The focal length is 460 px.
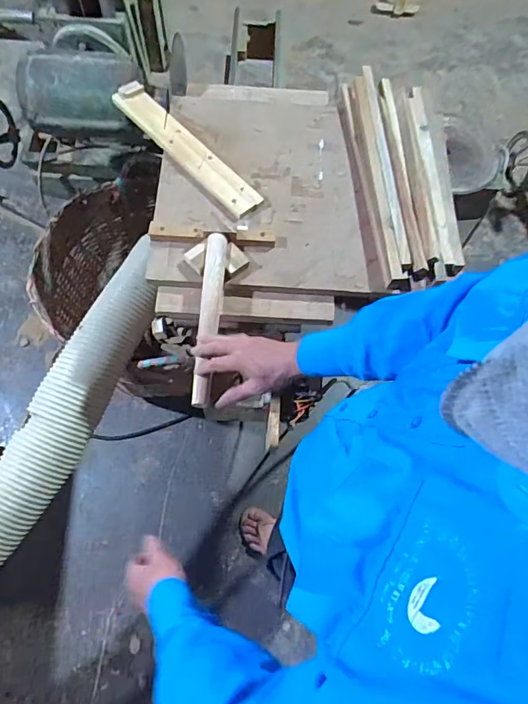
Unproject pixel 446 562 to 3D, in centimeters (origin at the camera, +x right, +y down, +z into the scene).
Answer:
(9.9, 11.4, 24.8)

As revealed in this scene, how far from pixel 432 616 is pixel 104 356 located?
0.93m

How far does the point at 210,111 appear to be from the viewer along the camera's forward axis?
103.1cm

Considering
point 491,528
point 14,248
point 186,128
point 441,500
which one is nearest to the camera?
point 491,528

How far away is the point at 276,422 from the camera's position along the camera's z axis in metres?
1.03

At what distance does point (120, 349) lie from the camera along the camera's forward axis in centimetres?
106.2

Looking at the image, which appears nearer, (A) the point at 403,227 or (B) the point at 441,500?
(B) the point at 441,500

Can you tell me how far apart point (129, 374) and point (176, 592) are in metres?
0.62

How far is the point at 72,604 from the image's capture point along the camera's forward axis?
140.9 cm

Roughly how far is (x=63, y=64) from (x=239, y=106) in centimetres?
44.2

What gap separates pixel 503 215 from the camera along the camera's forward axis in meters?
2.09

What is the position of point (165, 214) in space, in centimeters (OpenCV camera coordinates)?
(-19.5, -27.3, 91.2)

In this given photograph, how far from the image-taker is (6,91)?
2.26 m

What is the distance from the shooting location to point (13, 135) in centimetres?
151.1

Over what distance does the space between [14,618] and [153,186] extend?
138.8cm

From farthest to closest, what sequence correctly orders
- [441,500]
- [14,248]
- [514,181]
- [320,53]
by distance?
[320,53] → [14,248] → [514,181] → [441,500]

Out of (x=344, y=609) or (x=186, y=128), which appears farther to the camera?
(x=186, y=128)

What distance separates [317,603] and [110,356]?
2.817 feet

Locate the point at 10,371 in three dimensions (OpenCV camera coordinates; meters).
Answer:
(-0.936, 0.072, 1.698)

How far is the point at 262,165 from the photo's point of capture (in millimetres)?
992

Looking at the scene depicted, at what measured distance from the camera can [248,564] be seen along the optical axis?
1466mm

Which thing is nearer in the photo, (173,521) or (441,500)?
(441,500)

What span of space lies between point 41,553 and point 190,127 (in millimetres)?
1309
